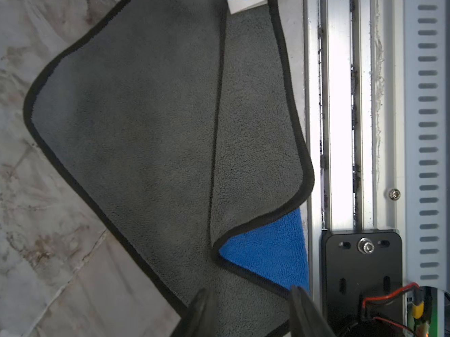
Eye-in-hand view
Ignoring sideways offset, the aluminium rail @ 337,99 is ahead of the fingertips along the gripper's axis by 0.149 m.
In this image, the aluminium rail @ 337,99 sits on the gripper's right.
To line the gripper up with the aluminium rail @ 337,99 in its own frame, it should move 0.075 m to the right and 0.046 m up.
